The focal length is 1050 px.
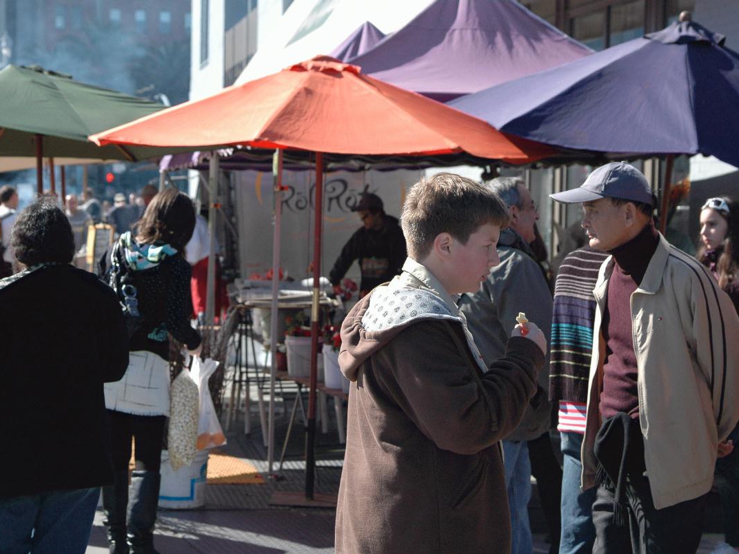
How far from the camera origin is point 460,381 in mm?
2453

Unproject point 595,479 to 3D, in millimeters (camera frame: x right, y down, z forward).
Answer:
(862, 775, 4010)

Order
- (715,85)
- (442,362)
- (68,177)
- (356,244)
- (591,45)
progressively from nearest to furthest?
(442,362) → (715,85) → (356,244) → (591,45) → (68,177)

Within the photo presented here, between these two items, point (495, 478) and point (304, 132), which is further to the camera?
point (304, 132)

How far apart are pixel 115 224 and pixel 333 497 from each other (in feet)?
49.6

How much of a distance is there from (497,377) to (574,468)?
1955 millimetres

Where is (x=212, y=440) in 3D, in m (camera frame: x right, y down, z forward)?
(-0.92, 0.96, 6.11)

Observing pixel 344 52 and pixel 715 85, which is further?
pixel 344 52

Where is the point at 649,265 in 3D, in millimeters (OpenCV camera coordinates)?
(987, -40, 3713)

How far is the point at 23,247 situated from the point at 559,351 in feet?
7.16

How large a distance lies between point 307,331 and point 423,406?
5147mm

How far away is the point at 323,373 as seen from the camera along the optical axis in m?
7.39

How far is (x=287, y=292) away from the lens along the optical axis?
8.86 meters

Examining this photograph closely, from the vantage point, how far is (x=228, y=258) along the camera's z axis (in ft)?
47.9

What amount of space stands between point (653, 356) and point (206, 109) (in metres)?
3.40

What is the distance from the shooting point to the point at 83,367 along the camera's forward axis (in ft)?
12.5

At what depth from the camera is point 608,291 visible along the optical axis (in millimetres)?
3958

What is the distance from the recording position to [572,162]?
8906 mm

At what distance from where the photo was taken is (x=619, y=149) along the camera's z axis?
5.20 m

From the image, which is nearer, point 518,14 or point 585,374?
point 585,374

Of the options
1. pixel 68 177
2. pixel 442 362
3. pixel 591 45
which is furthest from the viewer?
pixel 68 177

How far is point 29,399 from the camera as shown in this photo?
3.65 m

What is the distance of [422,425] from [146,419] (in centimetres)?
320
